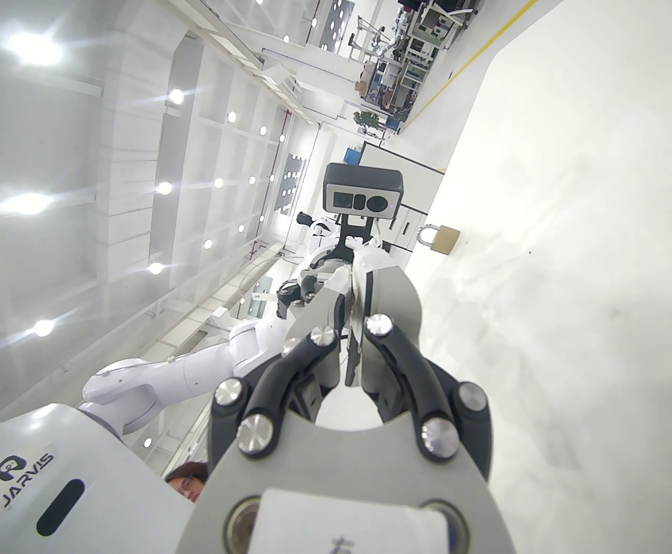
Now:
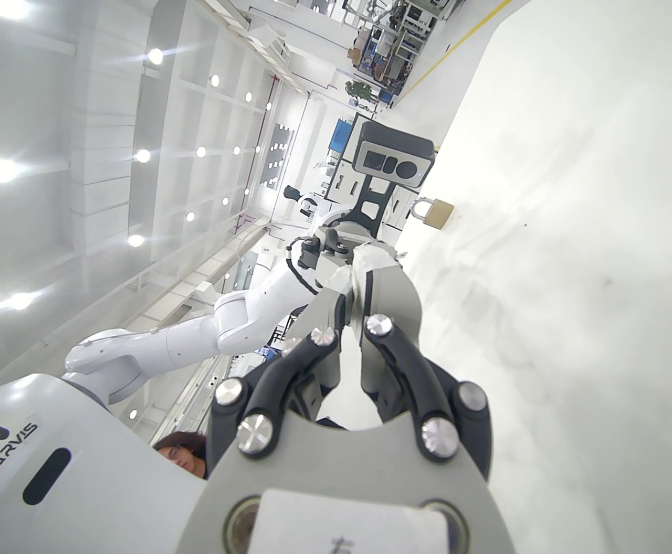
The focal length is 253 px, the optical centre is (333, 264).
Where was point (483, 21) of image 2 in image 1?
[484, 47]
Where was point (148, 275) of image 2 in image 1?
[167, 302]
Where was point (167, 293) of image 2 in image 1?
[184, 319]
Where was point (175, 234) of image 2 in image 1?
[193, 261]
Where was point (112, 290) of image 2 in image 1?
[131, 317]
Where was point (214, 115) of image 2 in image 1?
[231, 148]
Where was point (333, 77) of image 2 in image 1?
[341, 108]
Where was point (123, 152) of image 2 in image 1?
[145, 185]
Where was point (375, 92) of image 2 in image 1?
[382, 120]
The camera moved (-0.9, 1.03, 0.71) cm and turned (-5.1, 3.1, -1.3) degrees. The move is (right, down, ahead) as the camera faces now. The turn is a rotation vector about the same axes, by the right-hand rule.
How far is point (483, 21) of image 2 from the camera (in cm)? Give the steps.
Same point in image 1: (484, 47)
Lens distortion: too large to triangulate
Estimated depth ~ 239.8 cm
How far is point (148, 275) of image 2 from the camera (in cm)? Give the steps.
Same point in image 1: (167, 302)
Lens distortion: small
Without the rotation = (167, 302) rotated by (5.1, -3.1, 1.3) degrees = (148, 276)
Disparity in y = 276 - 275 = 1 px, too small to triangulate
Estimated depth ~ 448.9 cm
